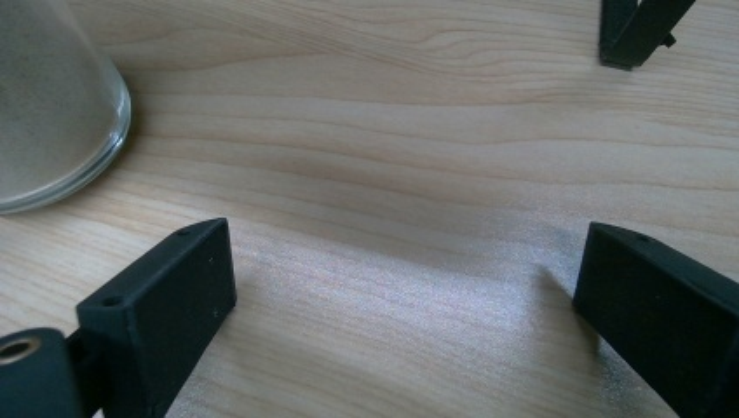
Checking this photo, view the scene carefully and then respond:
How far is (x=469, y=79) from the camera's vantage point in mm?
79

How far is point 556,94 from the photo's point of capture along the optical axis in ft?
0.26

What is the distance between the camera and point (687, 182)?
6.8 cm

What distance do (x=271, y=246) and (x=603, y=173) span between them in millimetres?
61

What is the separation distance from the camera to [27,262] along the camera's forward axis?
6.0 cm

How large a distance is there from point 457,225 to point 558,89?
0.04 m

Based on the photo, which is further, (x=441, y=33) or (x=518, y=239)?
(x=441, y=33)

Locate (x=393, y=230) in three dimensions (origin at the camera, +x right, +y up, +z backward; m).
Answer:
(0.004, -0.004, -0.063)

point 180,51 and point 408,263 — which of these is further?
point 180,51

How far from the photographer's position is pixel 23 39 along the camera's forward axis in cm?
4.8

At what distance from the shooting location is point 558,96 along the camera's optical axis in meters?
0.08

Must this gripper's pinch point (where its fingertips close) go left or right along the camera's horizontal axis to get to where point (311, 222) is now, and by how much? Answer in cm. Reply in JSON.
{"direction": "left", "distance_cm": 1.8}

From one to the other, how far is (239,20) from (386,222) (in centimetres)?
6.1

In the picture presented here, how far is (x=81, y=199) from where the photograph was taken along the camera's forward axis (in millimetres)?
65

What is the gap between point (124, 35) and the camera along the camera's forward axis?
0.09 m

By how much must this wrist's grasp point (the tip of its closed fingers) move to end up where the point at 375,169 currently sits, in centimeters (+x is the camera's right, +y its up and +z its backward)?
(-0.8, 1.4, 4.4)

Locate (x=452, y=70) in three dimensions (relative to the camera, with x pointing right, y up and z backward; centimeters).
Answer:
(1.8, 2.9, -8.1)

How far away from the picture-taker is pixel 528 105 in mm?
76

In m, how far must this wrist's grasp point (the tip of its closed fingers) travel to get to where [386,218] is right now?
0.05

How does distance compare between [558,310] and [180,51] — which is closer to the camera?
[558,310]

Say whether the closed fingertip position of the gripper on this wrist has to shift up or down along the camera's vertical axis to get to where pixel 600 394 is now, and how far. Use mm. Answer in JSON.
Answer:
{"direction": "down", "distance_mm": 19}

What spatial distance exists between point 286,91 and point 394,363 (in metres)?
0.06

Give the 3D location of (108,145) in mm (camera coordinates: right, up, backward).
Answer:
(-45, 11, -65)
